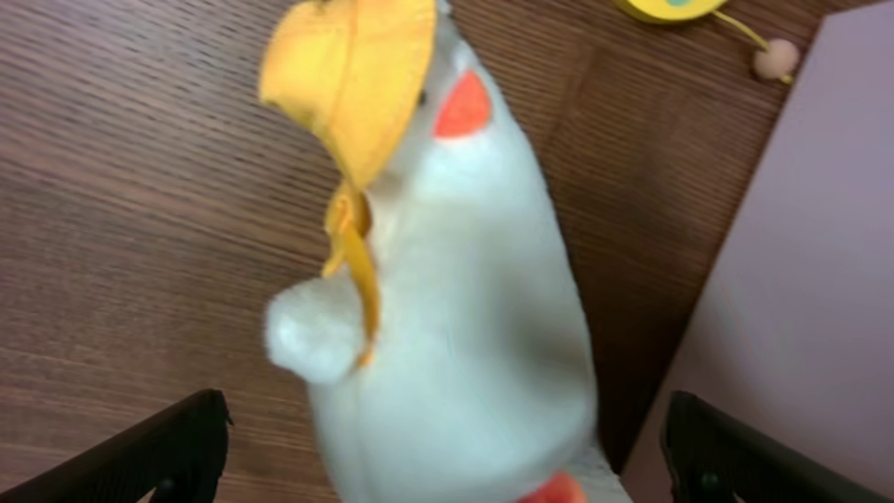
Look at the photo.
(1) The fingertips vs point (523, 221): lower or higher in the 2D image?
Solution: Lower
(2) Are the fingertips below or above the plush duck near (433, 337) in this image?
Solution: Below
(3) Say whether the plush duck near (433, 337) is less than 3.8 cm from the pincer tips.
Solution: Yes
